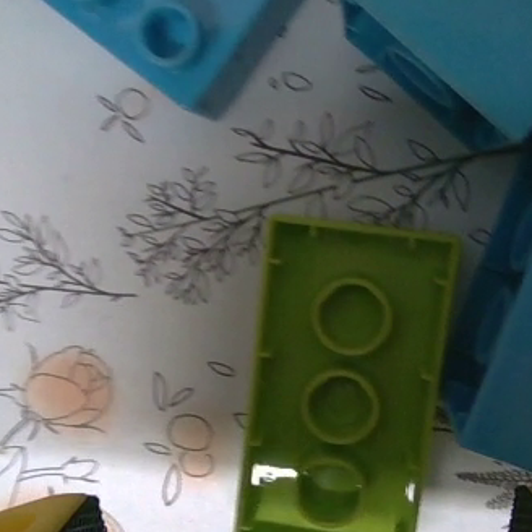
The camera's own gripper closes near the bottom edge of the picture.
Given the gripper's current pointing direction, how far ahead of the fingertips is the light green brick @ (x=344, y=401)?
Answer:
22 mm.
